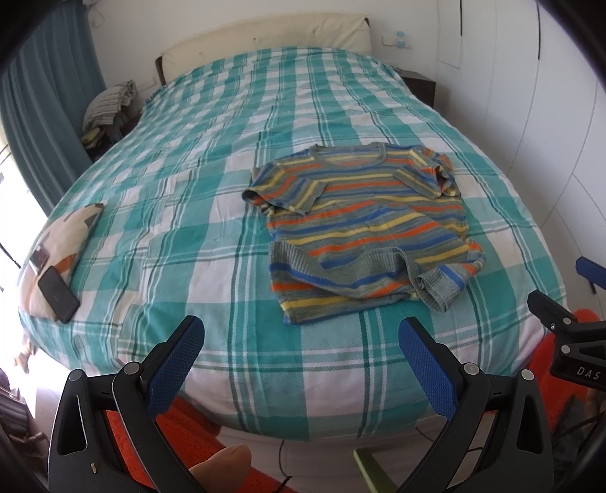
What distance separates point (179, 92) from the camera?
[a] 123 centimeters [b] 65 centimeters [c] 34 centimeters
[a]
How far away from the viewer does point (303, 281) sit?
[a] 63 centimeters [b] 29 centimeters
[b]
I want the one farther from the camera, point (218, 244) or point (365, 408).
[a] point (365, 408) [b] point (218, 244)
[b]
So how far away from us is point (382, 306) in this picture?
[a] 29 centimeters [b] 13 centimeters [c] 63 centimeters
[a]
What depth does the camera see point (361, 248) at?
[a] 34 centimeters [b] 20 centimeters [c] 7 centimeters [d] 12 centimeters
[a]
